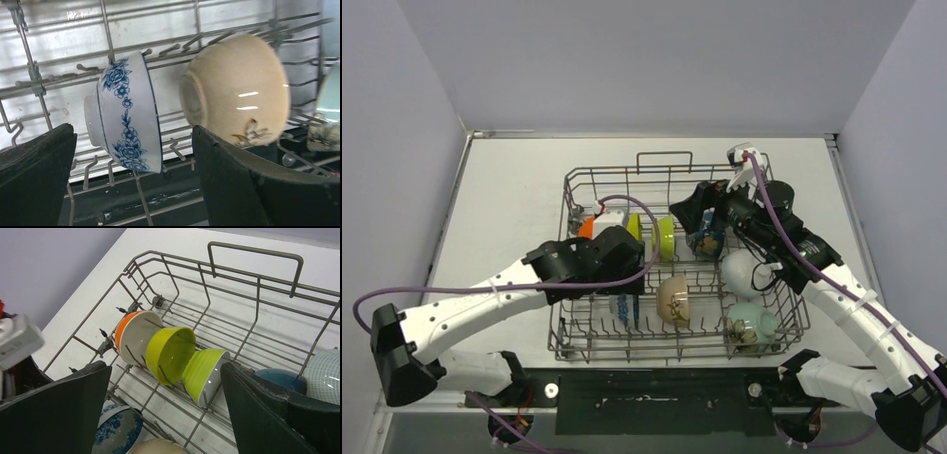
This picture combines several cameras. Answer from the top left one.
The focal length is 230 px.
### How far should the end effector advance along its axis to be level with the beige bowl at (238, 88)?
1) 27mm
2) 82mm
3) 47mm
3)

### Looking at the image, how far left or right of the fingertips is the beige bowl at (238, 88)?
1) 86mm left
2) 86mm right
2)

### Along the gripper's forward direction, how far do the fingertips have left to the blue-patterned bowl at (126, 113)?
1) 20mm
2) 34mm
1)

